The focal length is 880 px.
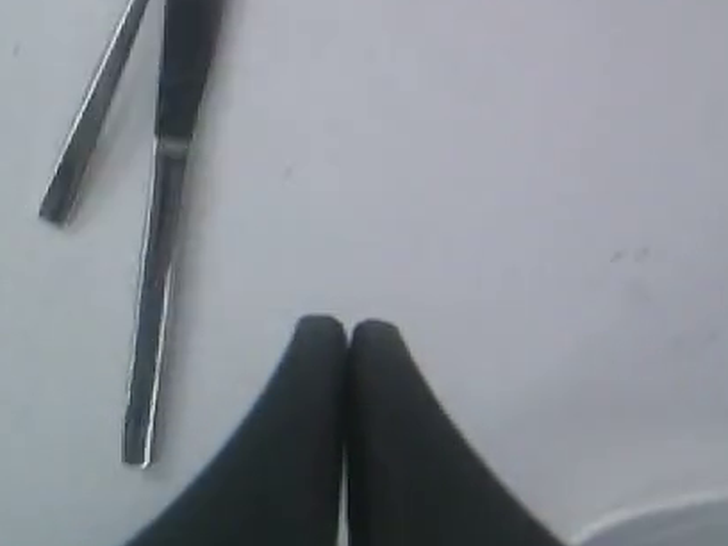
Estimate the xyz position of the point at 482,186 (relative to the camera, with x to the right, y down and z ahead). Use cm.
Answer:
(3.8, -2.8, 28.0)

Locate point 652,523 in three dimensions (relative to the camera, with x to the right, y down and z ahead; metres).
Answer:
(0.094, 0.081, 0.300)

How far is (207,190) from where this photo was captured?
280 mm

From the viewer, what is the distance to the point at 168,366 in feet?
0.96

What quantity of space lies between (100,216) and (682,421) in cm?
19.9

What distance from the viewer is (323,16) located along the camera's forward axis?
0.886 ft

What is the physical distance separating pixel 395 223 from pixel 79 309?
10.6 centimetres

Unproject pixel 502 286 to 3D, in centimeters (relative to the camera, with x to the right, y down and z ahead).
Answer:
(4.5, 0.4, 28.6)

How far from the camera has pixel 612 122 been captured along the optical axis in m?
0.28

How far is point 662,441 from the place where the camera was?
295 mm

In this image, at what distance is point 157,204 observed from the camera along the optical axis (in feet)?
0.92

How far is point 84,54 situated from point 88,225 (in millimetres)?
54

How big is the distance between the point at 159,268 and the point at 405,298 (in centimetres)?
8.0

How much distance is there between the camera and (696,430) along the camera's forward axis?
294 millimetres

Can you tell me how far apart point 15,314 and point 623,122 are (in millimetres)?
204

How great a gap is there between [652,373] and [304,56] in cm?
15.1

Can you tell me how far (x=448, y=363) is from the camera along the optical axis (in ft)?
0.96

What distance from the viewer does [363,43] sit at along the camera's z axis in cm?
27.2
